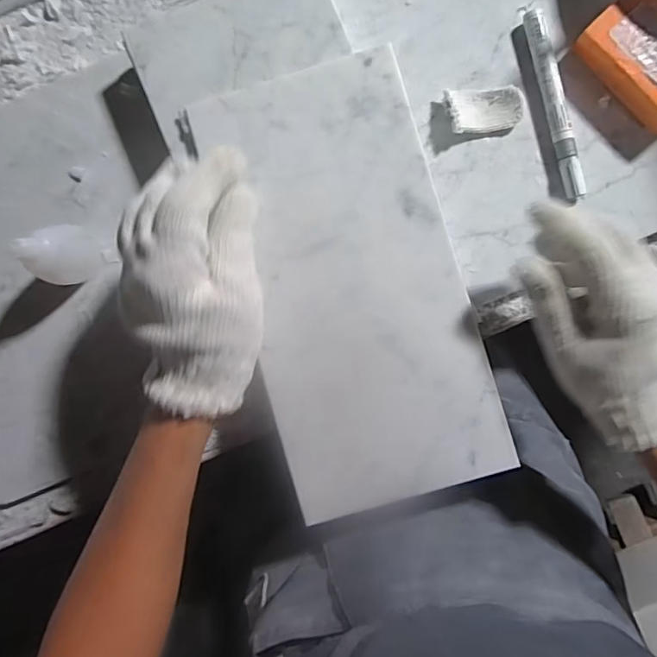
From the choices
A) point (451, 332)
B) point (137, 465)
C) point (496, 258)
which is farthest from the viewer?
point (496, 258)

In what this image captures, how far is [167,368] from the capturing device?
0.282m

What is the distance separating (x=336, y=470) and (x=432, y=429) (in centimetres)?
7.2

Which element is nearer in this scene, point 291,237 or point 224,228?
point 224,228

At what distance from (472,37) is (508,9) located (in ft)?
0.114

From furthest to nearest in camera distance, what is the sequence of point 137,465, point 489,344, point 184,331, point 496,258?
1. point 489,344
2. point 496,258
3. point 137,465
4. point 184,331

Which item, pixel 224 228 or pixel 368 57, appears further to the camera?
pixel 368 57

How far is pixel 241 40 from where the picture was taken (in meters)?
0.337

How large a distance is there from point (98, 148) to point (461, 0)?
0.316m

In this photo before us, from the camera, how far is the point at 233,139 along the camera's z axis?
1.083ft

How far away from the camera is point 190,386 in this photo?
27.9cm

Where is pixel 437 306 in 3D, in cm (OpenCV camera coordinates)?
(7.7, -1.7, 33.5)

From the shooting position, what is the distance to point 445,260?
32.9 centimetres

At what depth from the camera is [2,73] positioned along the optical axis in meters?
0.409

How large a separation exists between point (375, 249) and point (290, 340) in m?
0.087

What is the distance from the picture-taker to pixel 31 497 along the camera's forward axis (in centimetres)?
43.6

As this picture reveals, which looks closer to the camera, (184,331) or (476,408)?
(184,331)

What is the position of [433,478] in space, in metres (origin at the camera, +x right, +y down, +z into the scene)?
(0.073, 0.100, 0.341)

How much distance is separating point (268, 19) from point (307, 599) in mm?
412

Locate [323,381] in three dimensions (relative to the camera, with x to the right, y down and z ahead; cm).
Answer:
(-0.2, 3.4, 34.5)

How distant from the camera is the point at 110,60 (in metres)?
0.394

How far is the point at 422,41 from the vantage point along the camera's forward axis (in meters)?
0.363

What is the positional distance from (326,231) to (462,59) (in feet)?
0.598
